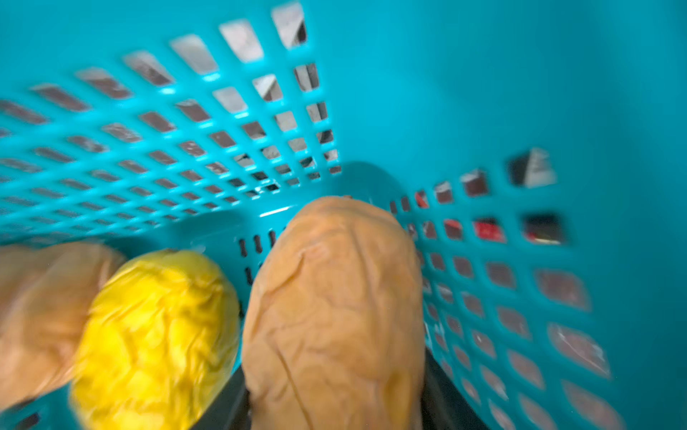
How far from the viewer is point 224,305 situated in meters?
0.11

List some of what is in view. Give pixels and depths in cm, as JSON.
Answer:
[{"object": "yellow potato", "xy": [156, 334], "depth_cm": 8.9}, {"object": "tan potato", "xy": [334, 297], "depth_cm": 6.8}]

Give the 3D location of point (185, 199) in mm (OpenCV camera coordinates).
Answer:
(-68, -5, 108)

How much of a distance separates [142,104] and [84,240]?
10.2cm

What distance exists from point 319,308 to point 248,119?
0.06m

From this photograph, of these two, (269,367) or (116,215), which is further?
(116,215)

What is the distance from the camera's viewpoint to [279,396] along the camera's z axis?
6.1 centimetres

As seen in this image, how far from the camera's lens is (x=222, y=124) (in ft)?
0.23

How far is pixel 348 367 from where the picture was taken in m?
0.06

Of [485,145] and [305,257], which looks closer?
[485,145]

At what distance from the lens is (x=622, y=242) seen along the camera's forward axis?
1.35 inches

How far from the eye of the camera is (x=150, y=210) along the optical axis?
0.365 ft

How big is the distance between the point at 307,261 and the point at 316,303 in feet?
0.04

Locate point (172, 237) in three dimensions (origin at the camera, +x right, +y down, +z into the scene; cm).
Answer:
(-9.3, 1.3, 13.5)

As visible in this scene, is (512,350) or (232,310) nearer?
(512,350)

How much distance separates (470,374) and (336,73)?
0.10m

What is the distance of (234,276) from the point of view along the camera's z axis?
13.7 centimetres

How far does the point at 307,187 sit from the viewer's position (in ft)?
0.41
